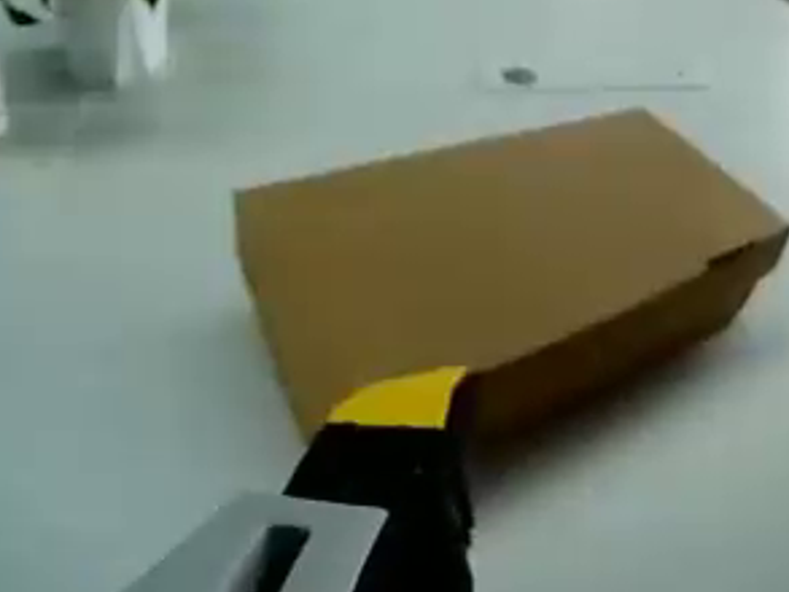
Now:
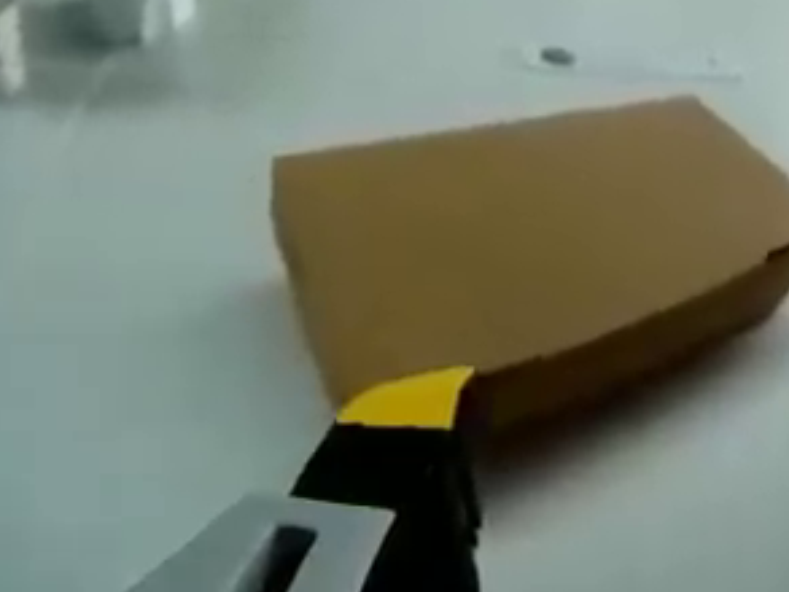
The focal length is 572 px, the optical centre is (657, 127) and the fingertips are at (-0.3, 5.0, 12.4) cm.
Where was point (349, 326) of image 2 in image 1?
[312, 347]
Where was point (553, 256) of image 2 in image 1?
[503, 271]
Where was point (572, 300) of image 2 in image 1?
[523, 311]
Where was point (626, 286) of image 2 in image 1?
[578, 295]
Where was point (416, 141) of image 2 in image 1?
[371, 167]
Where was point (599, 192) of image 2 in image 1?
[548, 207]
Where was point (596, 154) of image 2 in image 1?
[546, 170]
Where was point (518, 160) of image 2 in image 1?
[469, 180]
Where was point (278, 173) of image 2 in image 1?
[241, 205]
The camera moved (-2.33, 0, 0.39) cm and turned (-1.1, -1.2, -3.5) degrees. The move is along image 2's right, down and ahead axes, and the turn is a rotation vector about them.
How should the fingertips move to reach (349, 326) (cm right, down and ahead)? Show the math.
Match in image 1: (312, 347)
Lens distortion: too large to triangulate
Estimated depth: about 19.1 cm
Right of the camera: about -12.1 cm
Down from the camera: about 7.8 cm
From the fingertips = (right, down, depth) - fingertips = (-12.1, 7.8, 19.1) - (-0.3, 5.0, 12.4) = (-11.8, 2.8, 6.7) cm
Is that point where the fingertips would close? no
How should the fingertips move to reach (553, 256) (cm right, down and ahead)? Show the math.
Match in image 1: (503, 271)
Lens distortion: too large to triangulate
Estimated depth: about 25.7 cm
Right of the camera: about -4.8 cm
Down from the camera: about 6.0 cm
From the fingertips = (right, down, depth) - fingertips = (-4.8, 6.0, 25.7) - (-0.3, 5.0, 12.4) = (-4.5, 1.0, 13.3) cm
Is that point where the fingertips would close? no
